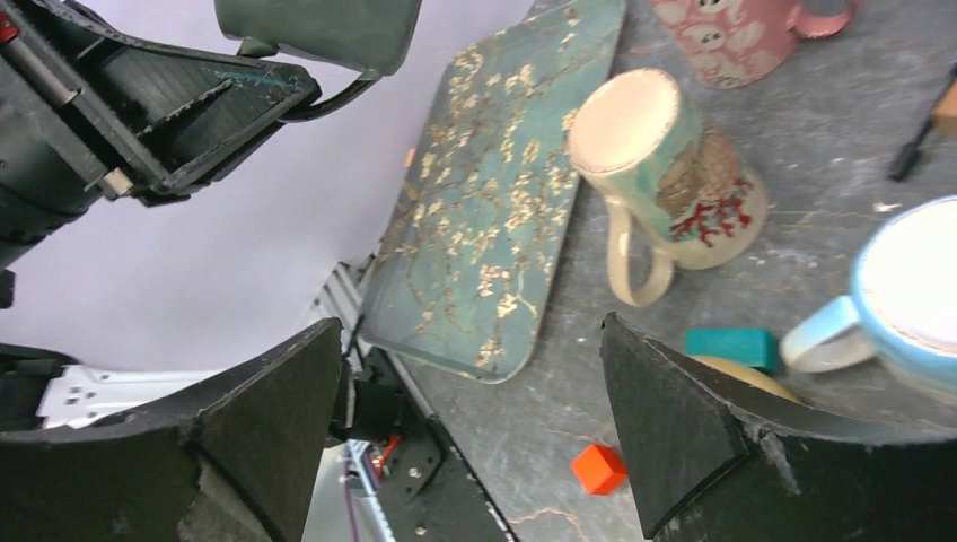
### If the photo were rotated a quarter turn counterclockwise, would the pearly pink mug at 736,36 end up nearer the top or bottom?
top

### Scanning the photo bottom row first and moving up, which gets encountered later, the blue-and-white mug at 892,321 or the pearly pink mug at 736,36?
the pearly pink mug

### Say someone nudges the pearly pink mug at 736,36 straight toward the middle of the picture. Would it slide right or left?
left

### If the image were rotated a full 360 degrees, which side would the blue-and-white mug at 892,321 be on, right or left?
right

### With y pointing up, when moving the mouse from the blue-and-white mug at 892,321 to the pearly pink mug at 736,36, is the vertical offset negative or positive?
positive

